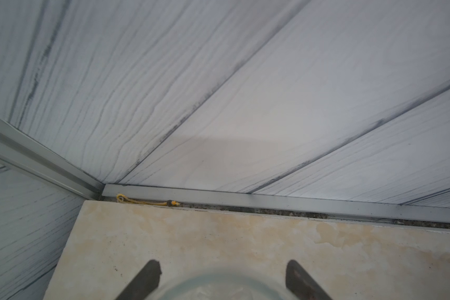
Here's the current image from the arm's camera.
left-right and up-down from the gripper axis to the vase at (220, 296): Right 9 mm, then down 149 mm
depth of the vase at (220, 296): 215 mm
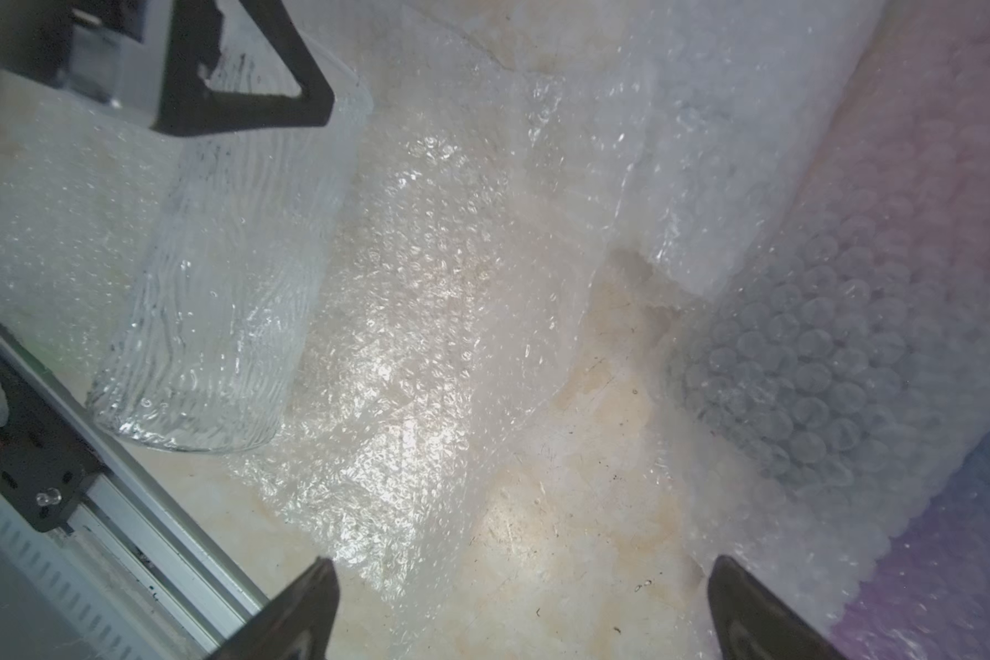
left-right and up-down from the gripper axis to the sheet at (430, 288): Left 62 mm, then up 12 mm
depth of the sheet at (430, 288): 237 mm
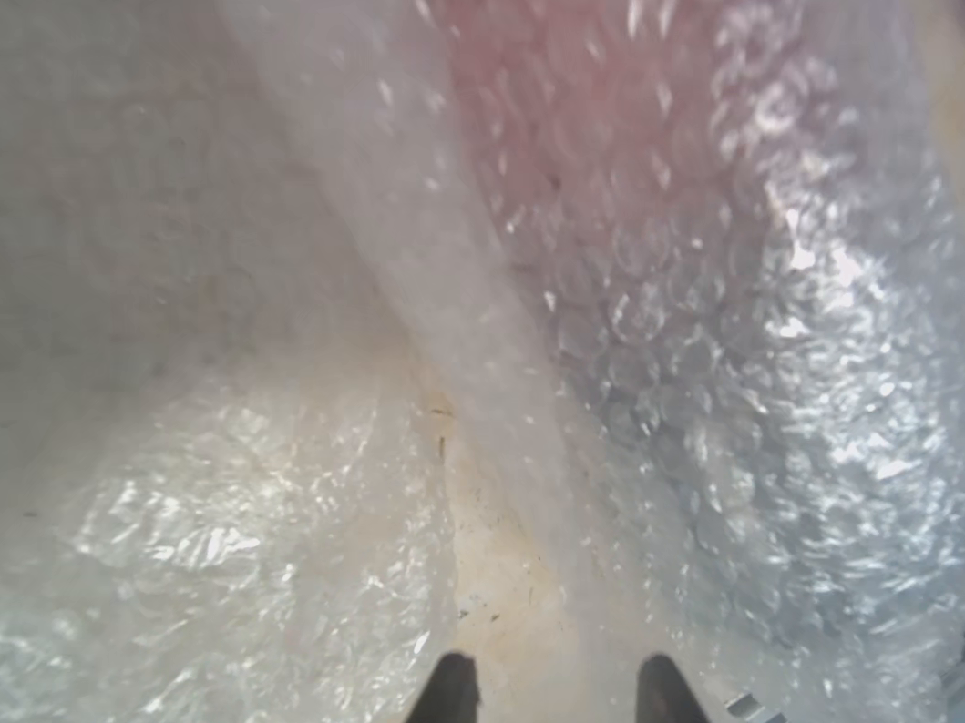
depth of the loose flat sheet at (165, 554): 149 mm
